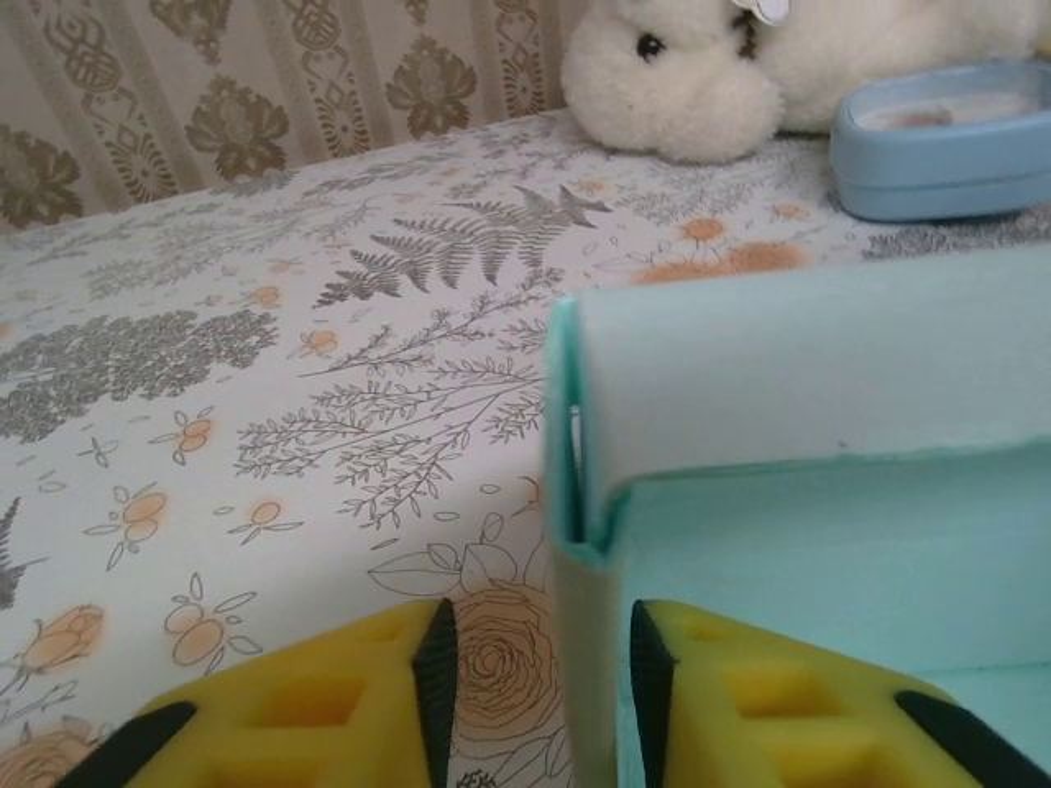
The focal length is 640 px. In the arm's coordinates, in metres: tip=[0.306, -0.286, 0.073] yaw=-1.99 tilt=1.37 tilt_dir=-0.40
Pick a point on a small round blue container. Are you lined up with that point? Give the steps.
Small round blue container: at (950, 143)
Where the gripper would land, going straight down: below the picture
Error right in the picture ≈ 0.169 m
Error up in the picture ≈ 0.213 m
Picture right, in the arm's axes = (cos(yaw), sin(yaw)) = (cos(-1.99), sin(-1.99)) = (-0.407, -0.913)
Picture up, in the arm's axes = (-sin(yaw), cos(yaw)) = (0.913, -0.407)
Move = error right * picture right + error up * picture up = 0.169 * (-0.407, -0.913) + 0.213 * (0.913, -0.407) = (0.126, -0.241) m
New position = tip + move = (0.306, -0.286) + (0.126, -0.241) = (0.432, -0.527) m
Length of the move = sqrt(0.126^2 + (-0.241)^2) = 0.272 m
Lined up (within 0.02 m)? 0.272 >= 0.02, so no
